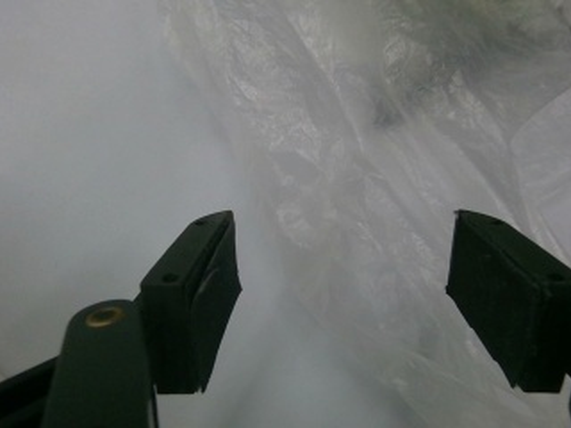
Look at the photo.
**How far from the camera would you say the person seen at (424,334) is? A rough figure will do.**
Can't see any person

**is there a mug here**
No

